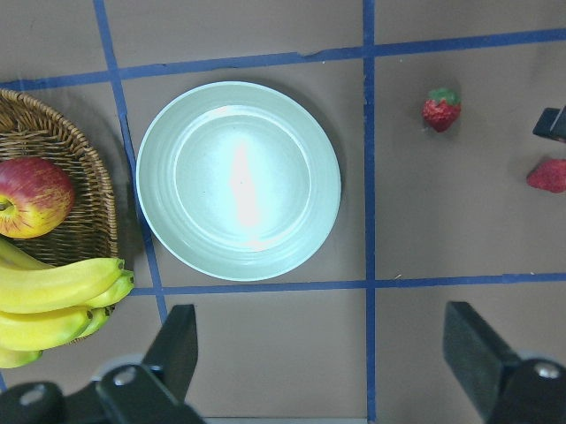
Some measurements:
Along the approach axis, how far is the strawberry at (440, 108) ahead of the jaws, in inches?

8.8 inches

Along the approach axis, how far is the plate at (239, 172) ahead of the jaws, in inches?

10.0 inches

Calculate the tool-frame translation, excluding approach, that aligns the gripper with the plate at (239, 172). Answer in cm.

6.7 centimetres left and 2.4 centimetres up

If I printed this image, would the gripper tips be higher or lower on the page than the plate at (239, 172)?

lower

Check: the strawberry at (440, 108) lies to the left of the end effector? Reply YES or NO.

NO

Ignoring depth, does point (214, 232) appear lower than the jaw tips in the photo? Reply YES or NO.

NO

